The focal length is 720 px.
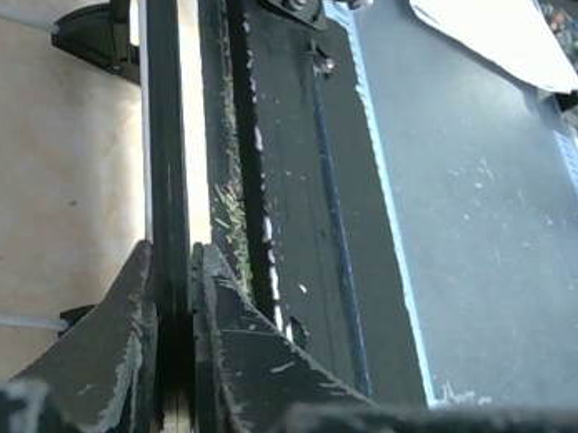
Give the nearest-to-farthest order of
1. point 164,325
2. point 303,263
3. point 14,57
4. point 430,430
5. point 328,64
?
point 430,430, point 164,325, point 14,57, point 303,263, point 328,64

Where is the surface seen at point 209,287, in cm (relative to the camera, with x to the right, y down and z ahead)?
(-1.3, 1.1, 11.5)

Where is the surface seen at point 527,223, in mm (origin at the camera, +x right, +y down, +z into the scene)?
(208, 5, 681)

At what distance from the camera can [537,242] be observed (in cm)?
67.9

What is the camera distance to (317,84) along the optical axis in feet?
1.72

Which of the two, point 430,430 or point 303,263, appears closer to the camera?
point 430,430

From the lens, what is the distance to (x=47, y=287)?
298mm

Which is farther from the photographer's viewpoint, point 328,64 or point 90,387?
point 328,64

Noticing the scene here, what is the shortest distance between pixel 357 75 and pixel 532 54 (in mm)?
392

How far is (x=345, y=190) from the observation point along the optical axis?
48.9 centimetres

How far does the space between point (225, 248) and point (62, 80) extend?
0.13 m

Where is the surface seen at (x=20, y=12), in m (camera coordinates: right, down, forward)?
(-0.137, -0.104, 0.345)

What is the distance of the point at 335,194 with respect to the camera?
48.0 cm

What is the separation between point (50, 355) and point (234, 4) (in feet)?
1.48

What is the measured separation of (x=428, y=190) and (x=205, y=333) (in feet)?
1.59

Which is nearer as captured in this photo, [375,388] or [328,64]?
[375,388]

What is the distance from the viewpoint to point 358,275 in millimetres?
459

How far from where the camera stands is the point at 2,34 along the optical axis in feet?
1.10

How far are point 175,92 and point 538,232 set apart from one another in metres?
0.62

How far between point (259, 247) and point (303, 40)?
19.1 cm

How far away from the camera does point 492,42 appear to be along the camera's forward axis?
2.666ft

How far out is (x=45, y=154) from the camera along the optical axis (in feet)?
1.07

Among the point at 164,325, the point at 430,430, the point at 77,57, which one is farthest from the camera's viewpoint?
the point at 77,57
